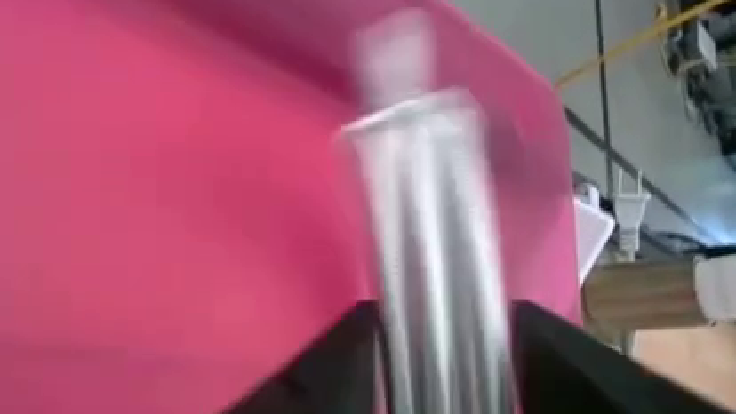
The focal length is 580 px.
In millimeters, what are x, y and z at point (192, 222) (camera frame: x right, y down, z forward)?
(-57, 5, 190)

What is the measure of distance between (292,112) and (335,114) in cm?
2.1

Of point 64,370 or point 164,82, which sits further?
point 164,82

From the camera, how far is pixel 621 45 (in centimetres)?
261.9

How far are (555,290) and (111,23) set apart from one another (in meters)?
0.193

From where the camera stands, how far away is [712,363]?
55.7 cm

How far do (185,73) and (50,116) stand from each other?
0.154 ft

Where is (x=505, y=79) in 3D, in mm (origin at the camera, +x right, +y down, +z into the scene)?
(53, -49, 221)

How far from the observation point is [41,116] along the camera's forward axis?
0.165 meters

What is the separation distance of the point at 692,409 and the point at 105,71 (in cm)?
17.8

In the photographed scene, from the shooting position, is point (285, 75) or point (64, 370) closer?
point (64, 370)

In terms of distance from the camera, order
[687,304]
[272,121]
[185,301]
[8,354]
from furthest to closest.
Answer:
1. [687,304]
2. [272,121]
3. [185,301]
4. [8,354]

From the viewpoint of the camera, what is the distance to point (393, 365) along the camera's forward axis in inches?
3.76

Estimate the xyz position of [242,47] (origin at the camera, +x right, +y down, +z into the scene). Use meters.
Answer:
(-0.044, -0.057, 0.207)

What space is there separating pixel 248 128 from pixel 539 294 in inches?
5.32

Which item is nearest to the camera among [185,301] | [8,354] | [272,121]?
[8,354]

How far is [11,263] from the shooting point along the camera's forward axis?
0.153 m

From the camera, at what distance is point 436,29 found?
0.655 feet

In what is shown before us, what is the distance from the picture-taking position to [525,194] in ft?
0.802

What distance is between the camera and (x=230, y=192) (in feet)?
0.660

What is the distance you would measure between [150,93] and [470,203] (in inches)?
5.17

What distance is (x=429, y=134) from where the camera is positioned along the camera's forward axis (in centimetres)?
9.8
